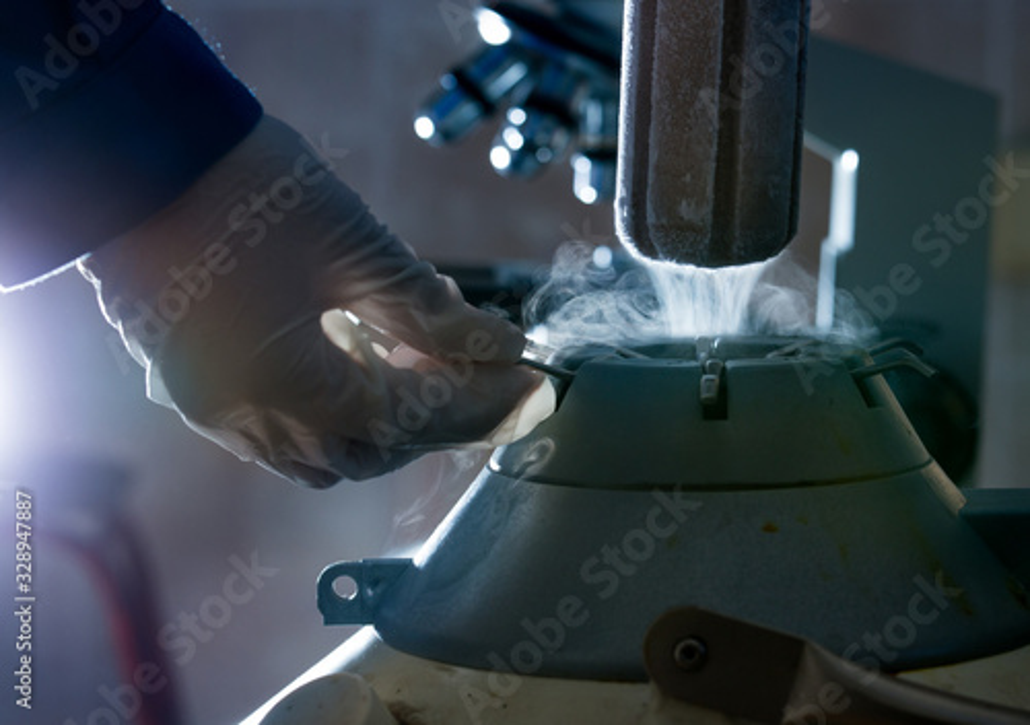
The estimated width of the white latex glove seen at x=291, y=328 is 0.106 m.
